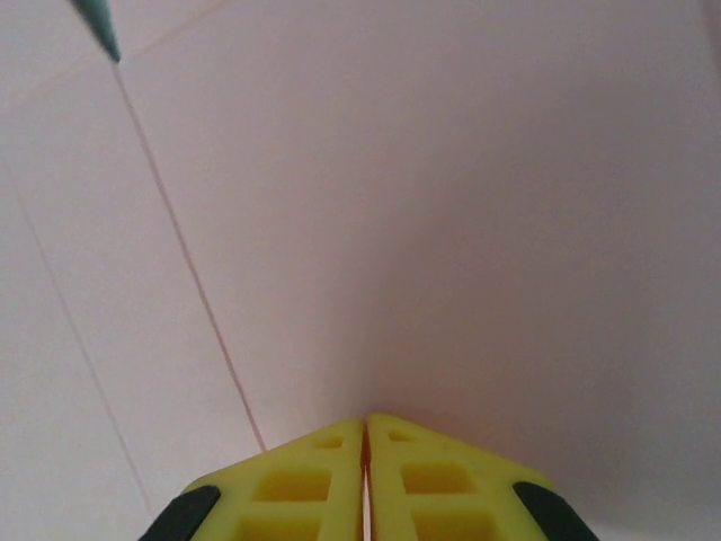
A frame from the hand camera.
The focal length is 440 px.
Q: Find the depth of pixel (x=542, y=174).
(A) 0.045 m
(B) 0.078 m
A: B
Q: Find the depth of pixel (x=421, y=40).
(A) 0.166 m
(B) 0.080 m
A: B
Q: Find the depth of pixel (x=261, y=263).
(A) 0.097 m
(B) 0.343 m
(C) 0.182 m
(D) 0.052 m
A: A
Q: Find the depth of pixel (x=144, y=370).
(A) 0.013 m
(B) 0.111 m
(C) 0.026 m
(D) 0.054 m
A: B
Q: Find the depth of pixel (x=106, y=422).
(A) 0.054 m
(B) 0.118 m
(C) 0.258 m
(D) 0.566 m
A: B
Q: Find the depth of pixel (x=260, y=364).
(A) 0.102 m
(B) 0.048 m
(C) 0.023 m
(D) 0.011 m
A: A
